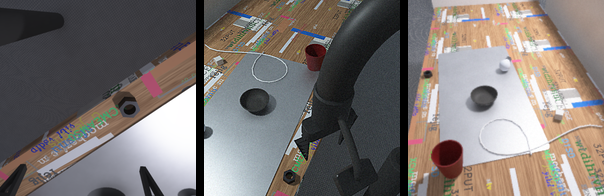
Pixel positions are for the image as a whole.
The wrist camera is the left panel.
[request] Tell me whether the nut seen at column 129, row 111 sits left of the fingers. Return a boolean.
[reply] False
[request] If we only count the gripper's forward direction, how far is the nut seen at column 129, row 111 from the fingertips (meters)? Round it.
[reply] Approximately 0.17 m.
